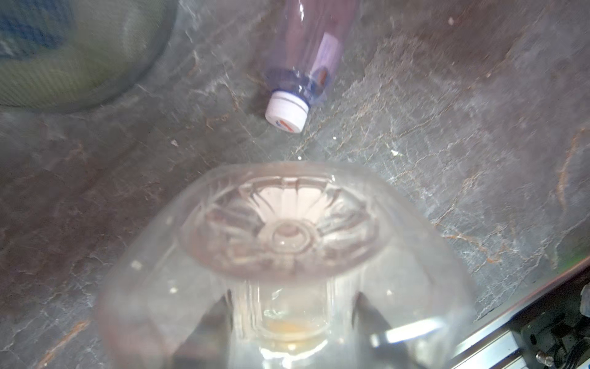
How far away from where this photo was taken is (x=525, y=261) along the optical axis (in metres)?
0.220

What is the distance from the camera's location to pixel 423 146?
20.9 cm

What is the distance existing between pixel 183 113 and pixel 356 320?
7.68 inches

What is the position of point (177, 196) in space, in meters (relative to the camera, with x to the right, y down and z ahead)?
(-0.104, 0.011, 0.186)

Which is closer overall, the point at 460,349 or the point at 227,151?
the point at 227,151

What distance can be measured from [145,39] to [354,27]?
0.184 metres

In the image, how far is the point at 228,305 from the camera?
128 millimetres

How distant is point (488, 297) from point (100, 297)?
374 mm

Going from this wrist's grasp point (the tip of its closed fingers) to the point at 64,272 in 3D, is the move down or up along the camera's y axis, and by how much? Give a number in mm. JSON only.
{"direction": "down", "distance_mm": 21}

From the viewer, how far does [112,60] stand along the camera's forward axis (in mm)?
152

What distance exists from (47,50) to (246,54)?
0.422 ft

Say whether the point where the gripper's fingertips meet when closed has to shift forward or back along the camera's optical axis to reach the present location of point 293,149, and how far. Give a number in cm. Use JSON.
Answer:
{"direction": "forward", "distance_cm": 10.2}

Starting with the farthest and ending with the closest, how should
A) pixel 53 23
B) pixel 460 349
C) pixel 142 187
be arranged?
pixel 460 349
pixel 142 187
pixel 53 23

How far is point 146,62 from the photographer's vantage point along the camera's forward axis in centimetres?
17.8

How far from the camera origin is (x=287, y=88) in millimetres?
153

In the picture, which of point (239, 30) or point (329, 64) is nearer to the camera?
point (329, 64)

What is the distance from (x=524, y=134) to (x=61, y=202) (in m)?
0.451

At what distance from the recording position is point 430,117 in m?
0.209

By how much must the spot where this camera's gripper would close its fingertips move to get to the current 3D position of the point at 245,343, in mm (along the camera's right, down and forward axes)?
(-23, 24, 9)

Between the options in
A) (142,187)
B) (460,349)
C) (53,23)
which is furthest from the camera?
(460,349)

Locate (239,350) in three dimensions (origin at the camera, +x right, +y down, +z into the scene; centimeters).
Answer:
(-2.7, 8.0, 10.7)

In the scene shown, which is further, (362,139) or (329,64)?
(362,139)

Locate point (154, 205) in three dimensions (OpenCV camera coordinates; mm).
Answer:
(-123, 19, 184)

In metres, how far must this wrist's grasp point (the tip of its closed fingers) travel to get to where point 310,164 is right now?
0.124

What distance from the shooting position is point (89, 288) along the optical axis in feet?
0.589

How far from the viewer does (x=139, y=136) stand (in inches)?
7.20

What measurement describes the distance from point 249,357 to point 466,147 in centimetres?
25.7
